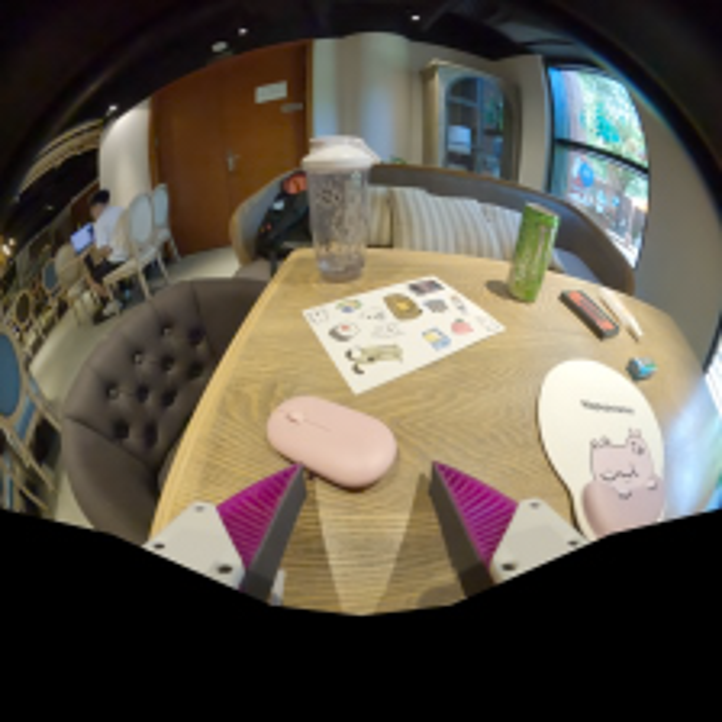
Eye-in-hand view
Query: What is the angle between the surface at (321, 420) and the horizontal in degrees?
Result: 9°.
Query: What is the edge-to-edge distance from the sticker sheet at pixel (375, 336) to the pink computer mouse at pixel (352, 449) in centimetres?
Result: 4.1 cm.
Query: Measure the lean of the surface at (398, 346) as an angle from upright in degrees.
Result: 90°.
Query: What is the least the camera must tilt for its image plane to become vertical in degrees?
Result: 45°.
